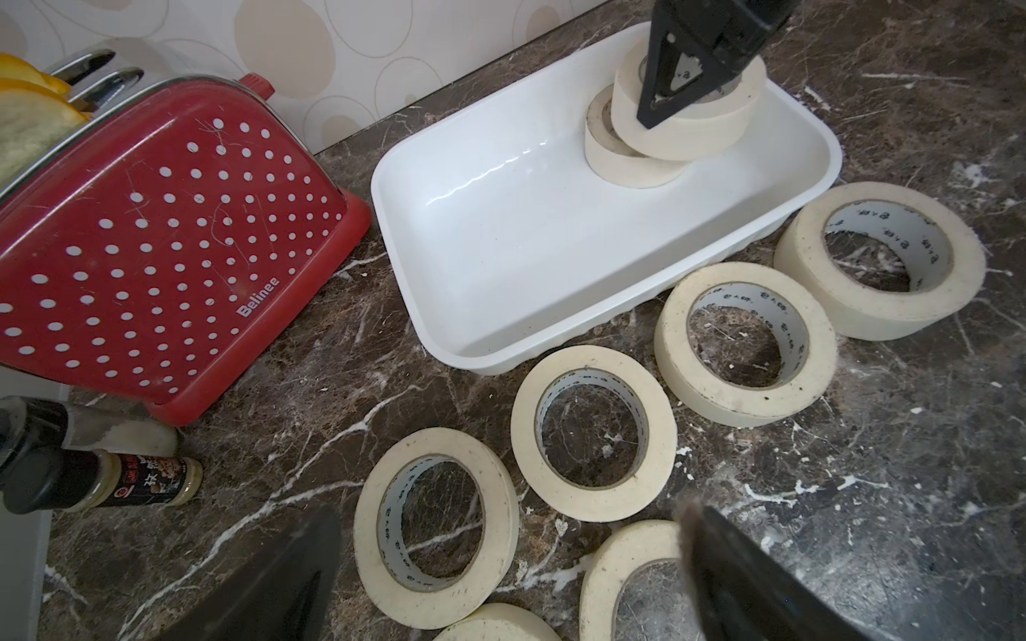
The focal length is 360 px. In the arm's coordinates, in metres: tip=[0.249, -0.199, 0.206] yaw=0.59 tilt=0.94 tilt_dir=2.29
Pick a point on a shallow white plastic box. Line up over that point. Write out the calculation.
Shallow white plastic box: pixel (529, 250)
Going straight down, the gripper lands at: (555, 515)
Offset right in the image ~ -0.013 m
Offset up in the image ~ 0.224 m
Image right, in the arm's axes = (cos(yaw), sin(yaw)) = (cos(0.59), sin(0.59)) = (0.831, 0.556)
Image up, in the arm's axes = (-sin(yaw), cos(yaw)) = (-0.556, 0.831)
Move = offset right * image right + offset up * image up = -0.013 * (0.831, 0.556) + 0.224 * (-0.556, 0.831) = (-0.135, 0.179) m
New position = tip + move = (0.249, -0.199) + (-0.135, 0.179) = (0.114, -0.020) m
Distance to move = sqrt((-0.135)**2 + 0.179**2) = 0.224 m
Lined up already (within 0.02 m)? 0.224 >= 0.02, so no
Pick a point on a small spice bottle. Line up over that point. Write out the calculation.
Small spice bottle: pixel (155, 482)
Going straight down, the gripper lands at: (555, 515)
Offset right in the image ~ -0.326 m
Offset up in the image ~ 0.023 m
Image right, in the arm's axes = (cos(yaw), sin(yaw)) = (cos(0.59), sin(0.59)) = (0.831, 0.556)
Image up, in the arm's axes = (-sin(yaw), cos(yaw)) = (-0.556, 0.831)
Move = offset right * image right + offset up * image up = -0.326 * (0.831, 0.556) + 0.023 * (-0.556, 0.831) = (-0.284, -0.162) m
New position = tip + move = (0.249, -0.199) + (-0.284, -0.162) = (-0.035, -0.361) m
Distance to move = sqrt((-0.284)**2 + (-0.162)**2) = 0.327 m
Lined up already (within 0.02 m)? 0.327 >= 0.02, so no
